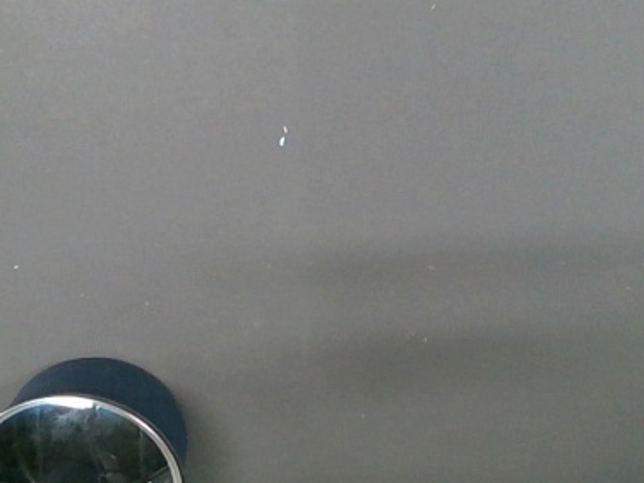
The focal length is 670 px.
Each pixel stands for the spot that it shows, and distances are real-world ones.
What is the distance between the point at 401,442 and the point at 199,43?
15.16 inches

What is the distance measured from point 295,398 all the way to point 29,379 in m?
0.23

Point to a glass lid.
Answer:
(74,482)

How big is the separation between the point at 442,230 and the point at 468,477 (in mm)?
241

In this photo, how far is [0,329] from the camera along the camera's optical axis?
1.760 feet

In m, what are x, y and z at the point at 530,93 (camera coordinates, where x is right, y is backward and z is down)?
(0.162, -0.541, -0.115)

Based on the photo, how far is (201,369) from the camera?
1.855ft

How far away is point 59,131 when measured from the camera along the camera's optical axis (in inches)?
19.89

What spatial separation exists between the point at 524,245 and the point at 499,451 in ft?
0.65

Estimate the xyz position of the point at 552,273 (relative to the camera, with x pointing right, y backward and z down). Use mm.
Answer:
(196, -580, 28)

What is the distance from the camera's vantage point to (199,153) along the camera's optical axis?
1.711 feet

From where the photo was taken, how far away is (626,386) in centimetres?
61.6

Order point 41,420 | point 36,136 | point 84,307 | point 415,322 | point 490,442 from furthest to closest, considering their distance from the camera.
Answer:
point 490,442
point 415,322
point 84,307
point 36,136
point 41,420

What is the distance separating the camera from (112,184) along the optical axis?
519mm

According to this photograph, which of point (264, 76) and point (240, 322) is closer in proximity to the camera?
point (264, 76)

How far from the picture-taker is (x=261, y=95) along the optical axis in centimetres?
51.7

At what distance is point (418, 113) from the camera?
53.4cm

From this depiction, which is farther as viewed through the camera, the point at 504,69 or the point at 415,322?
the point at 415,322
